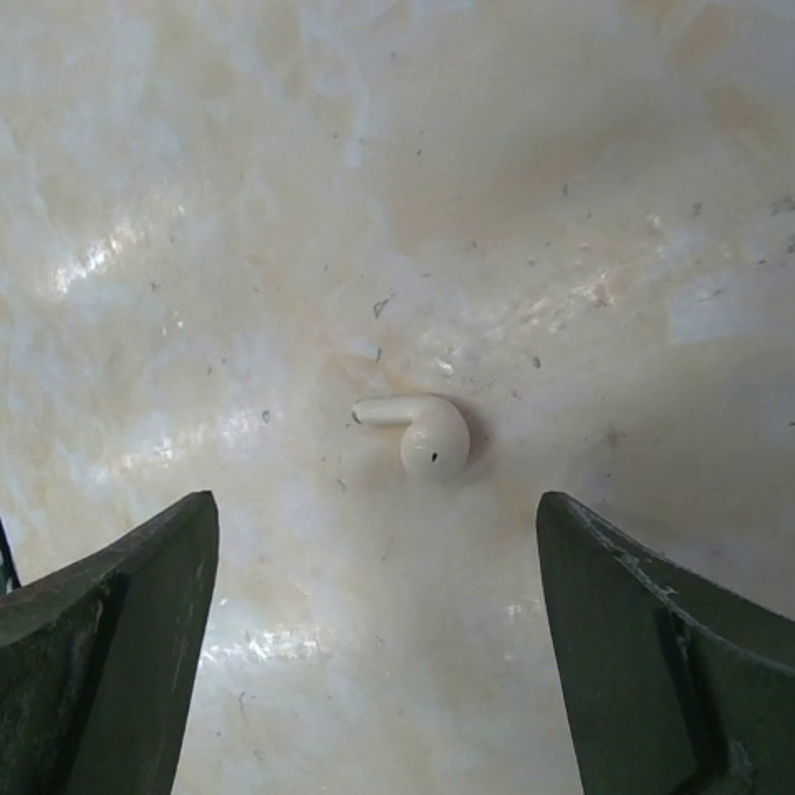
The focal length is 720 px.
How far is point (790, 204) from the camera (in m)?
0.129
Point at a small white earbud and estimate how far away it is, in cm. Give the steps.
Location: (438, 434)
Edges: (411, 396), (411, 471)
Apparent size = 471 - 396 = 75 px
True size ≈ 1.7 cm
Depth = focal length * true size / apparent size = 720 * 1.7 / 75 = 16.3 cm
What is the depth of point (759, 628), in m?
0.078
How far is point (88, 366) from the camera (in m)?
0.226
